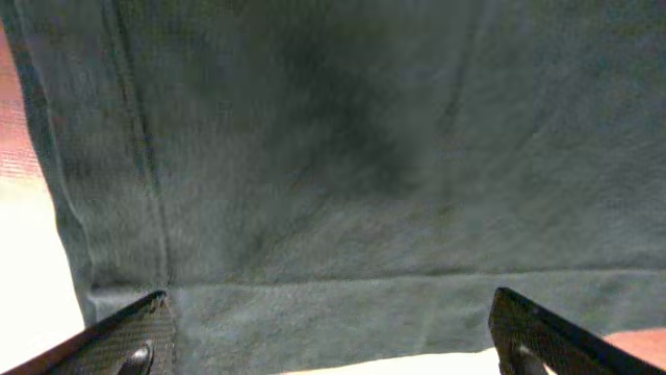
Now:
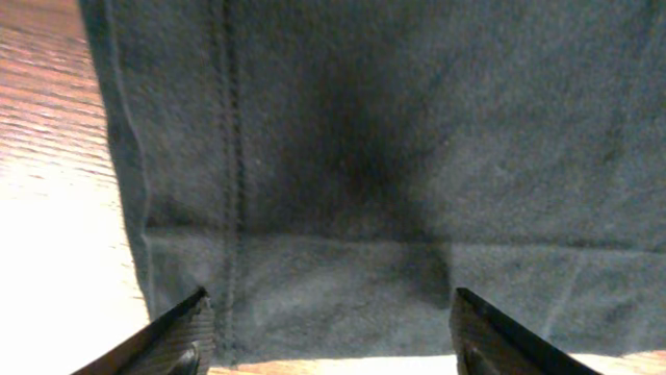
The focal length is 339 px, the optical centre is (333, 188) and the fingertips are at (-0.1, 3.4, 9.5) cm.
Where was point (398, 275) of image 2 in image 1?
[301, 307]
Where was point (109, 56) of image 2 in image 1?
[55, 170]
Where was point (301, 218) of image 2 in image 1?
[217, 271]
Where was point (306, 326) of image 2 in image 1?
[232, 352]
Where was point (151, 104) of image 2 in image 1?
[90, 199]
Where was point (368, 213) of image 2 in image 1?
[269, 263]
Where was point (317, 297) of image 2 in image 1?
[239, 329]
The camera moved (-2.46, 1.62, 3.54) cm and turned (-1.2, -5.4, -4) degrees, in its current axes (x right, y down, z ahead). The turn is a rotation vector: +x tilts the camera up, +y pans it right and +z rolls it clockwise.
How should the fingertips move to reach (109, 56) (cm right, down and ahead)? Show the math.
In image 1: (55, 170)
Lens distortion: small
Without the rotation = (55, 170) rotated by (1.2, 5.4, 4) degrees = (106, 147)
Disparity in y = 147 - 56 = 91 px
Pixels from centre = 147 - 188 = -41 px
Depth = (focal length × move down - pixels from centre × move ahead) / disparity = (339 × 1.62 - (-41) × 3.54) / 91 = (549.18 - (-145.14)) / 91 = 694.32 / 91 = 7.6 cm
Right of the camera = (x - centre x) × depth / focal length = (109 - 333) × 7.6 / 339 = -5.0 cm
Down from the camera = (y - centre y) × depth / focal length = (56 - 188) × 7.6 / 339 = -3.0 cm
Offset = (right, down, depth) - fingertips = (-5.0, -3.0, 7.6) - (-0.1, 3.4, 9.5) = (-4.9, -6.4, -1.9) cm
Is that point where the fingertips would close? no
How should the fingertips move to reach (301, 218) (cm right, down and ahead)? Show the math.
In image 1: (217, 271)
Lens distortion: small
Without the rotation = (217, 271) rotated by (1.2, 5.4, 4) degrees = (247, 254)
Disparity in x = 247 - 301 = -54 px
Pixels from centre = 247 - 333 = -86 px
Depth = (focal length × move right - pixels from centre × move ahead) / disparity = (339 × (-2.46) - (-86) × 3.54) / (-54) = (-833.94 - (-304.44)) / (-54) = -529.5 / (-54) = 9.8 cm
Right of the camera = (x - centre x) × depth / focal length = (301 - 333) × 9.8 / 339 = -0.9 cm
Down from the camera = (y - centre y) × depth / focal length = (218 - 188) × 9.8 / 339 = 0.9 cm
Offset = (right, down, depth) - fingertips = (-0.9, 0.9, 9.8) - (-0.1, 3.4, 9.5) = (-0.8, -2.5, 0.3) cm
Is that point where the fingertips would close? no
